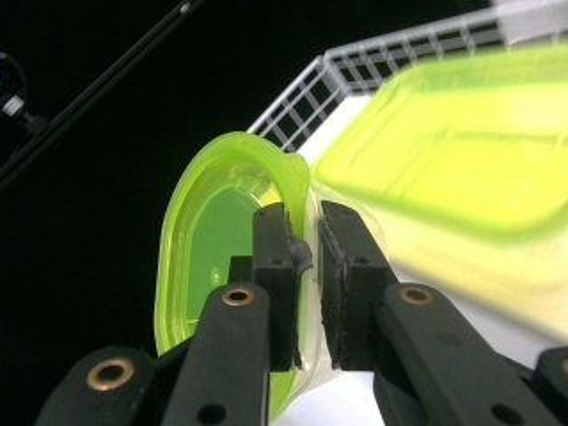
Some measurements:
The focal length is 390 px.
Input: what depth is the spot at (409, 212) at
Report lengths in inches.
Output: approx. 6.7 in
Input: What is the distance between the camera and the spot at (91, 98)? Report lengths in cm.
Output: approx. 101.4 cm
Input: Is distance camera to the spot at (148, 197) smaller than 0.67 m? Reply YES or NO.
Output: NO
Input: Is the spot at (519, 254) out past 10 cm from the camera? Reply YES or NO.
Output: YES
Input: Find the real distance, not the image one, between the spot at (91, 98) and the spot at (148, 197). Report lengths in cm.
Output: approx. 31.5 cm
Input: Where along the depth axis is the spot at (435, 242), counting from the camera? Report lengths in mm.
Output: approx. 207 mm
